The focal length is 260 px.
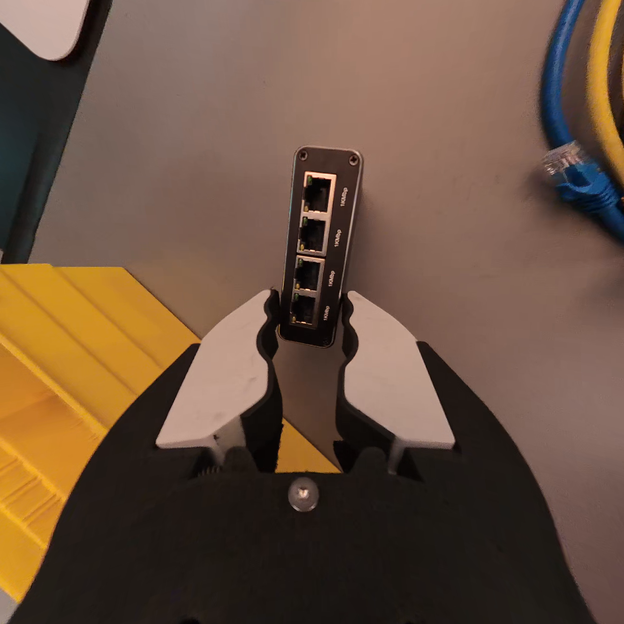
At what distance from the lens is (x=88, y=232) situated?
0.215 meters

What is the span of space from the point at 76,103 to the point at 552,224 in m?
0.320

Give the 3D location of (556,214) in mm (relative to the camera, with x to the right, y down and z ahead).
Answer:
(131, -52, 141)

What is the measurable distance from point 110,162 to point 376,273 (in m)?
0.210

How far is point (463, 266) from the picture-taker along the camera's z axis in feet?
0.518

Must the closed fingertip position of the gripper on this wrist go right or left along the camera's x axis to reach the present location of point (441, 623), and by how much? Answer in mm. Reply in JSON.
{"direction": "right", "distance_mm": 19}

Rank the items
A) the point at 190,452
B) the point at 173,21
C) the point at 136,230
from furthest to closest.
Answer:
the point at 136,230, the point at 173,21, the point at 190,452

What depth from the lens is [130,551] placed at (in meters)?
0.043

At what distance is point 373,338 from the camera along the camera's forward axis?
0.309 feet

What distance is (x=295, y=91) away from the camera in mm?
154

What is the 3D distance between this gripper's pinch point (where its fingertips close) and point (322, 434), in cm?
13.1

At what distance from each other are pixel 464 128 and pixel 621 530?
0.279 meters

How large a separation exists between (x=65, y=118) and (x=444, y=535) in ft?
1.018

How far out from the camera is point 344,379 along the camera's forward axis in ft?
0.259

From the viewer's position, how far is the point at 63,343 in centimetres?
13.3

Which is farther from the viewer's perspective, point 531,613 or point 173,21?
point 173,21

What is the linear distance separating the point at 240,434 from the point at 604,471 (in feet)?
0.796

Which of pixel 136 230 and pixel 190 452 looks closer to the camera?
pixel 190 452

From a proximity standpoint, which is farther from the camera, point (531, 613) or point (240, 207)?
point (240, 207)

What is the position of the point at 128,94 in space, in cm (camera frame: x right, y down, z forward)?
(-12.4, -14.8, 17.7)

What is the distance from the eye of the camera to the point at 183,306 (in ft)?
0.700

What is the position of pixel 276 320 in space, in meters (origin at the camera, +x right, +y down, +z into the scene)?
(-0.017, 0.004, 0.127)

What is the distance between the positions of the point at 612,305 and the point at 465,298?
0.074m

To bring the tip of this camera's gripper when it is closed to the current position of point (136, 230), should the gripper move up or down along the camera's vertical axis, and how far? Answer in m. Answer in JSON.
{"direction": "up", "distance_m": 0.055}

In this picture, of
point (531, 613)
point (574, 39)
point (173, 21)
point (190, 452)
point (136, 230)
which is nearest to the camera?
point (531, 613)

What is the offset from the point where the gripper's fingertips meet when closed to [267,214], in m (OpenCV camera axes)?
(-0.029, -0.057, 0.033)

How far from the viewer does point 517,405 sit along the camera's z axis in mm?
172
